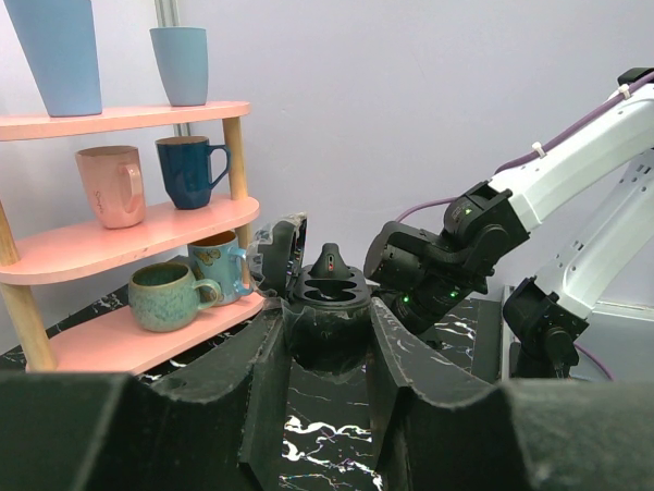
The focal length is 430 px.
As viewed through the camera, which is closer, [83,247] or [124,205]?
[83,247]

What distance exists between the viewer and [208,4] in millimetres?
851

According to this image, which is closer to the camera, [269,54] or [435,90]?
[435,90]

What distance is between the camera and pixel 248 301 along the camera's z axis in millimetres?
766

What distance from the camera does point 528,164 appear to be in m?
0.442

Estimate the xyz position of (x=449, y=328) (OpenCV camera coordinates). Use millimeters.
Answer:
(210, 142, 719)

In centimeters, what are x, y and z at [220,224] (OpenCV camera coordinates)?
(-16.5, -3.2, 66.1)

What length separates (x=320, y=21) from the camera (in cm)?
78.4

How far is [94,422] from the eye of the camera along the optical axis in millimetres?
32

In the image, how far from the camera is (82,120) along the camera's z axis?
48.7cm

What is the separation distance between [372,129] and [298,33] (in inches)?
8.95

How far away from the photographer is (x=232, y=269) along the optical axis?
724mm

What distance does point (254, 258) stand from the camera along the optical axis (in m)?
0.116

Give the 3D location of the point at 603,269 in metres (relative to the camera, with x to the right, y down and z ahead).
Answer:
(0.315, 0.027, 0.474)

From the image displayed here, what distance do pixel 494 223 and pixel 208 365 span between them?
1.286 ft

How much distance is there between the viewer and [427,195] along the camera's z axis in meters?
0.829

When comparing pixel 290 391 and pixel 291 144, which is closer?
pixel 290 391

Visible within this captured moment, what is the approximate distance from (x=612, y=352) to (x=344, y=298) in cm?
68.8

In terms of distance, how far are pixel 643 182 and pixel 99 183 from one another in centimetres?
67.0

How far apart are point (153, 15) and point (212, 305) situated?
2.040 feet

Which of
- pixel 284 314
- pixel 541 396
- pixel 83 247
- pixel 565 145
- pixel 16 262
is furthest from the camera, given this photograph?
pixel 83 247

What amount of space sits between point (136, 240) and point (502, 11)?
0.666 m

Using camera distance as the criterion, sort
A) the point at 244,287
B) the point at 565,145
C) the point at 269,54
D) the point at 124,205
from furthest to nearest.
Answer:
the point at 269,54
the point at 244,287
the point at 124,205
the point at 565,145
